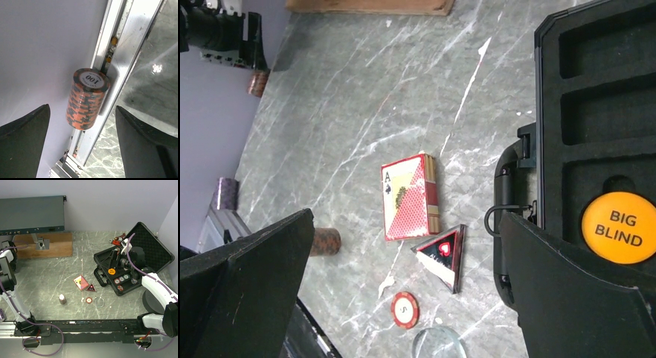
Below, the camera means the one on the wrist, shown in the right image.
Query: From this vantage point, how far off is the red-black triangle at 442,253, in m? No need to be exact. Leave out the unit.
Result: 0.34
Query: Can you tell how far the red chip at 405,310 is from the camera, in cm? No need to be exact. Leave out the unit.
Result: 37
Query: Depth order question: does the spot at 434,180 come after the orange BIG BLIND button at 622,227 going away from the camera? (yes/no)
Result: Yes
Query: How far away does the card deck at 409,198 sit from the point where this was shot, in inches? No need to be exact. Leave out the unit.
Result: 14
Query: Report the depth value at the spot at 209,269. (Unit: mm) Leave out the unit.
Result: 79
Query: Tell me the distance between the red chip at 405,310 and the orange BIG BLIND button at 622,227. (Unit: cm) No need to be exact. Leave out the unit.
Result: 24
